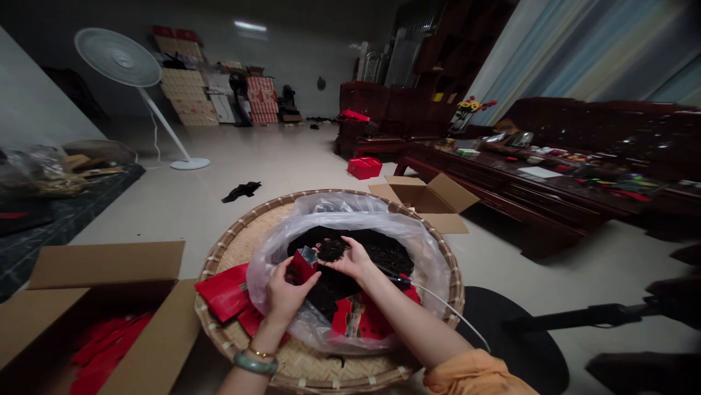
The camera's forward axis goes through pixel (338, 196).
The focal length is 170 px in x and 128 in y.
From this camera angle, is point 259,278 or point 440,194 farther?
point 440,194

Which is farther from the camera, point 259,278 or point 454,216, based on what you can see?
point 454,216

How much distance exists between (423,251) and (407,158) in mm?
1466

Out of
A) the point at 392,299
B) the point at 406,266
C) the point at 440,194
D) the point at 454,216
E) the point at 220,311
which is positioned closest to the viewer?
the point at 392,299

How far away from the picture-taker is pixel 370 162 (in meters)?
1.84

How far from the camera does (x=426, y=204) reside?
1.29 m

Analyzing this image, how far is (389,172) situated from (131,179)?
8.003 ft

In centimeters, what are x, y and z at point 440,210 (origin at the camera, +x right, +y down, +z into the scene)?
(67.8, 12.0, 113.2)

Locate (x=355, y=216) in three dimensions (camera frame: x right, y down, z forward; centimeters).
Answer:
(4.8, 6.9, 46.6)

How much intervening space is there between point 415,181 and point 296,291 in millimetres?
1317

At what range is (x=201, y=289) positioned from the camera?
38.2 cm

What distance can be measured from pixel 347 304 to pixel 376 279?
4.24 inches

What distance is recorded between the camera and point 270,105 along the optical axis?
13.852ft

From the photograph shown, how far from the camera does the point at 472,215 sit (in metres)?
1.39

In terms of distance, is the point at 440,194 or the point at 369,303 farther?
the point at 440,194

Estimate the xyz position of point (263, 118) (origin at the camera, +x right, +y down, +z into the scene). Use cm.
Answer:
(-191.5, -265.4, 437.3)

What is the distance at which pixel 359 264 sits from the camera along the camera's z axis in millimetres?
362

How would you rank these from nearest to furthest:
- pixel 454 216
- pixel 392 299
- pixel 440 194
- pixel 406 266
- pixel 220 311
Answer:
1. pixel 392 299
2. pixel 220 311
3. pixel 406 266
4. pixel 454 216
5. pixel 440 194

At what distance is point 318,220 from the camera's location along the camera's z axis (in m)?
0.41

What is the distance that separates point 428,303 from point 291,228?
1.339 feet

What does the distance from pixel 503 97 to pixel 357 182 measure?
2.67 m

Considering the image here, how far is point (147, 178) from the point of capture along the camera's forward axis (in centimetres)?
163.4

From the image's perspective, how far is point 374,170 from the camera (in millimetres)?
1826
